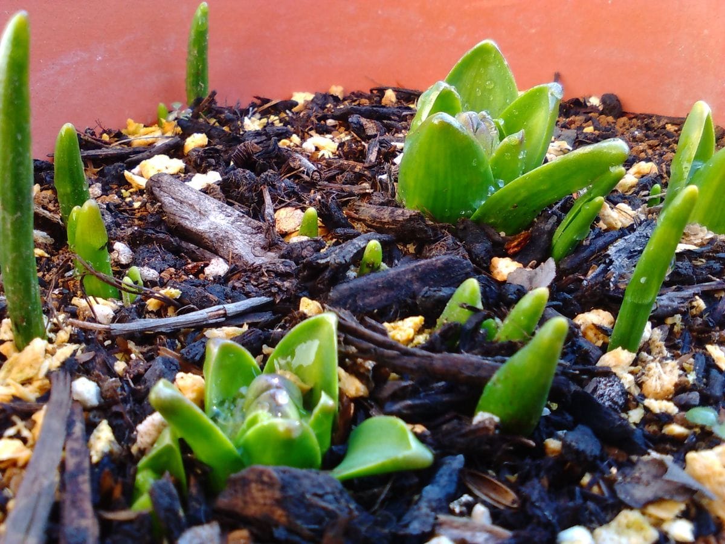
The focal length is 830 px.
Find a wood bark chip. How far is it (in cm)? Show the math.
Position in the image: (211, 222)
Endpoints: (148, 184), (281, 263)
Size in pixels = √((281 − 148)² + (263 − 184)²) = 155 px
Physical size ≈ 4.5 cm
Depth = focal length × physical size / size in pixels = 830 × 4.5 / 155 = 24.1 cm
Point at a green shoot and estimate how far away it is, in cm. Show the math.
Position in the image: (652, 272)
Endpoints: (609, 350), (691, 185)
Size in pixels = √((691 − 609)² + (350 − 185)²) = 184 px
Physical size ≈ 4.0 cm
Depth = focal length × physical size / size in pixels = 830 × 4.0 / 184 = 18.0 cm
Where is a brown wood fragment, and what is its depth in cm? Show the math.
Position in the image: (399, 284)
Endpoints: (328, 303), (472, 265)
Size in pixels = √((472 − 328)² + (303 − 265)²) = 149 px
Physical size ≈ 3.6 cm
Depth = focal length × physical size / size in pixels = 830 × 3.6 / 149 = 20.1 cm
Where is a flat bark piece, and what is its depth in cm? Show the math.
Position in the image: (178, 320)
Endpoints: (72, 326), (271, 301)
Size in pixels = √((271 − 72)² + (326 − 301)²) = 201 px
Physical size ≈ 4.9 cm
Depth = focal length × physical size / size in pixels = 830 × 4.9 / 201 = 20.2 cm
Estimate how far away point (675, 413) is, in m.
0.184
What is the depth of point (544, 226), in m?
0.229
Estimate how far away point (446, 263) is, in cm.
20.8
